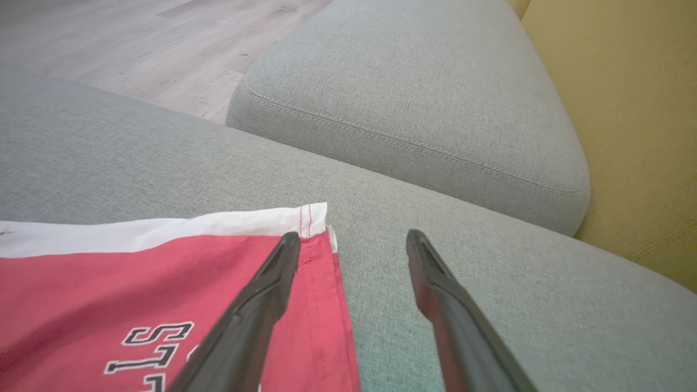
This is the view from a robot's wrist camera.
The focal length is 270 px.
Question: Camera distance of pixel (154, 65)? Answer in a sentence.
Answer: Pixel (154, 65) sits about 97.3 centimetres away.

Question: Say whether pixel (184, 153) is located less than 47 centimetres from the camera that shot this.
Answer: Yes.

Question: Judging from the image, how far is pixel (72, 356) from pixel (184, 153)? Answer in a sentence.
Answer: That's roughly 15.9 centimetres.

Question: In this picture, how far from the camera is pixel (72, 356)? Tell me briefly.
Answer: About 10.7 centimetres.

Question: How far is pixel (391, 22) from where the picture was taken? Answer in a sentence.
Answer: That's 51.4 centimetres.

Question: Please tell me the depth of pixel (629, 141) as seen from the camera. Answer in a sentence.
Answer: I'd say 35.8 centimetres.

Question: Checking: how far is pixel (481, 221) from my camera right now? Tell me briefly.
Answer: About 23.4 centimetres from the camera.

